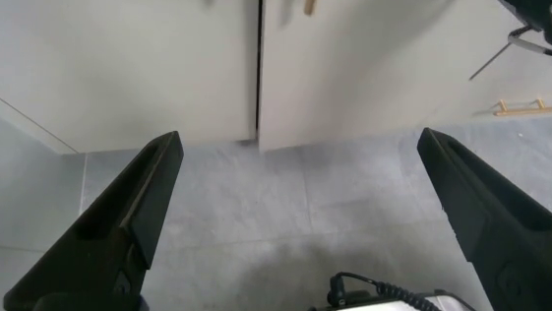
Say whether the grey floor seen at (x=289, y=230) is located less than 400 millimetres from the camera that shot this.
no
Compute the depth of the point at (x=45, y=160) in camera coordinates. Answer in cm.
68.4
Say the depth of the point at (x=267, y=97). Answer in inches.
24.0
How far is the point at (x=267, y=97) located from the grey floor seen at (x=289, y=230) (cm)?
38.5
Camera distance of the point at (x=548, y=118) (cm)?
100.3
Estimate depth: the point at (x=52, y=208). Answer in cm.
70.4
